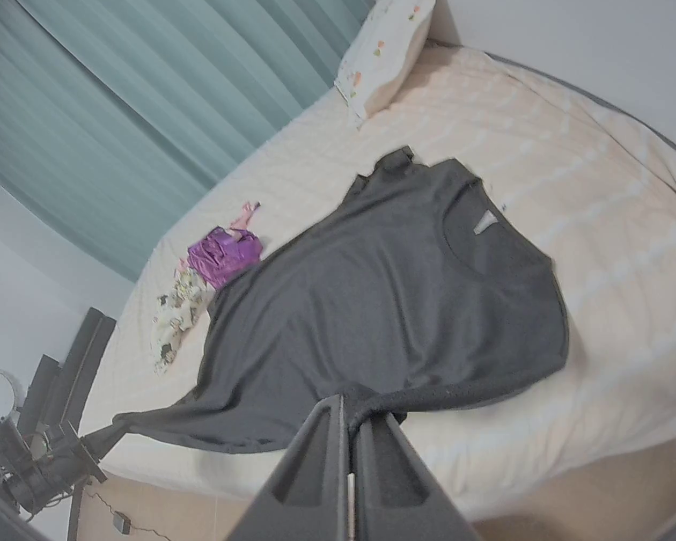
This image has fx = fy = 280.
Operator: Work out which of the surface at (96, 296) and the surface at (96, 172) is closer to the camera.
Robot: The surface at (96, 172), it seems.
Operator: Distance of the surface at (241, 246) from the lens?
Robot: 61.1 centimetres, roughly.
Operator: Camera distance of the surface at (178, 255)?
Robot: About 116.2 centimetres.
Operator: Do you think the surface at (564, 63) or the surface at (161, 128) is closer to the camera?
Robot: The surface at (564, 63) is closer.
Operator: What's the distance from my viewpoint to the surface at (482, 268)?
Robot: Depth: 28.5 centimetres.
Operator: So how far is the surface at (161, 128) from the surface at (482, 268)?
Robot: The distance is about 203.0 centimetres.
